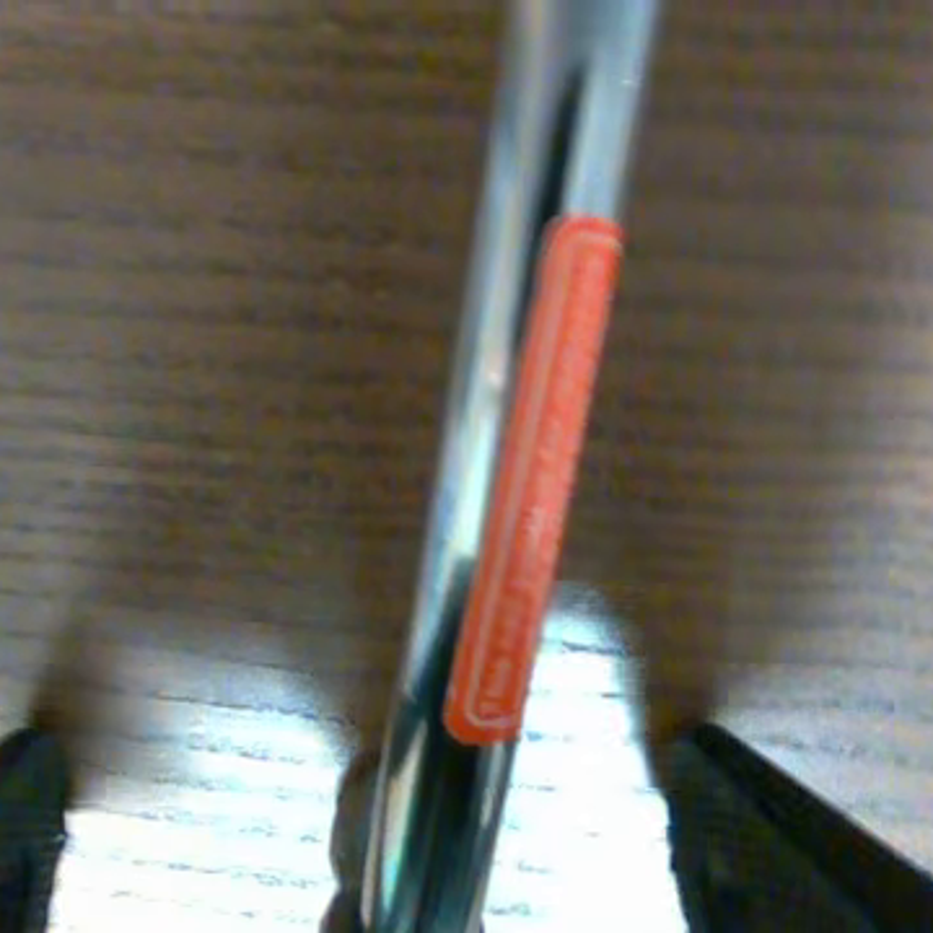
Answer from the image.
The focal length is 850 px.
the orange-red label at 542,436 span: 3.3 cm
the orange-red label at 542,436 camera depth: 5.1 cm
